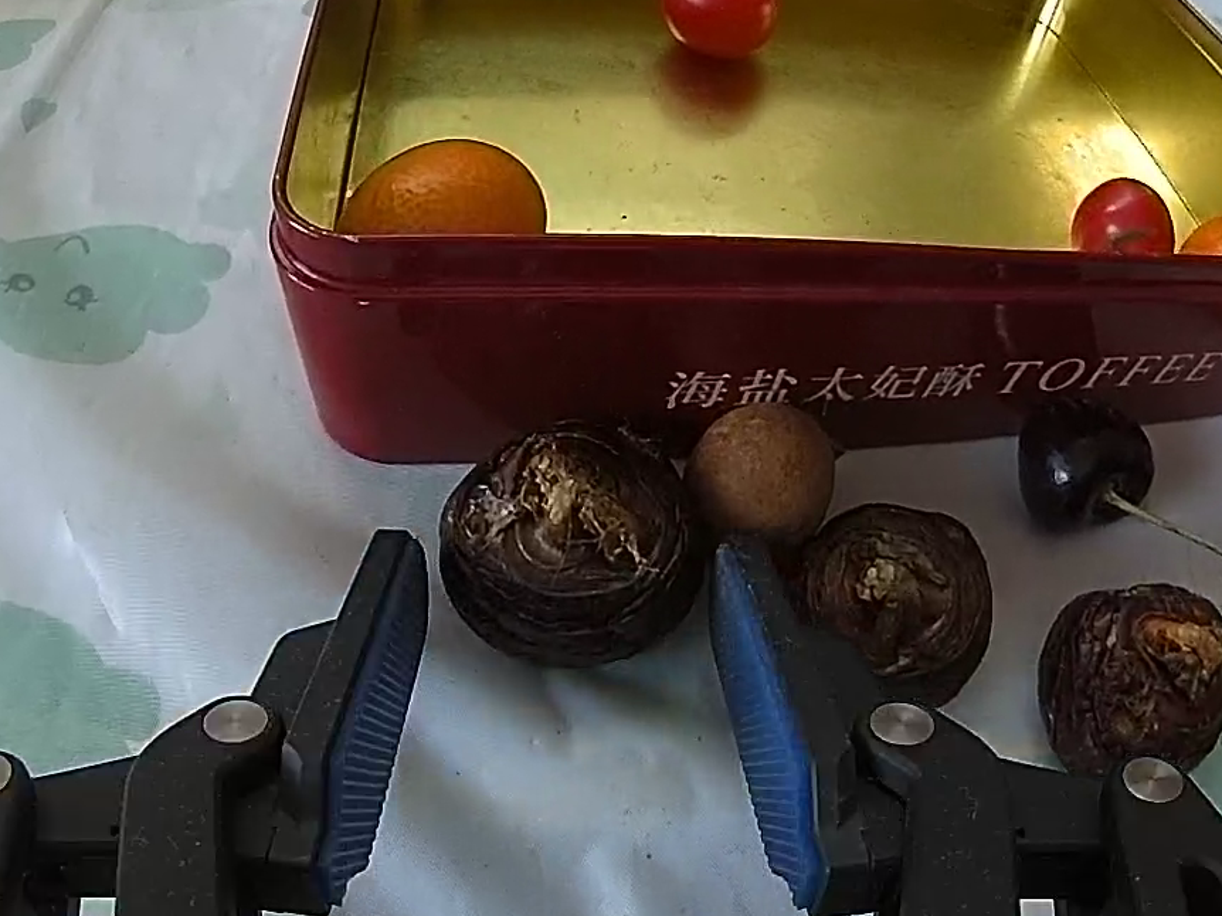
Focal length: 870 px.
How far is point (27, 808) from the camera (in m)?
0.06
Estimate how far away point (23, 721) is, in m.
0.11
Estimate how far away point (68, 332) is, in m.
0.16
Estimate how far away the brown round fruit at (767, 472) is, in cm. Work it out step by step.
Real span ≈ 2.3 cm
Edges: (689, 457), (832, 485)
Apparent span = √((832 - 689)² + (485 - 457)²) = 146 px
Depth = focal length × real span / apparent span = 870 × 2.3 / 146 = 13.7 cm
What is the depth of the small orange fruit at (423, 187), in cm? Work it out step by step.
Real span ≈ 3.3 cm
Edges: (357, 187), (539, 187)
Apparent span = 539 - 357 = 182 px
Depth = focal length × real span / apparent span = 870 × 3.3 / 182 = 15.8 cm
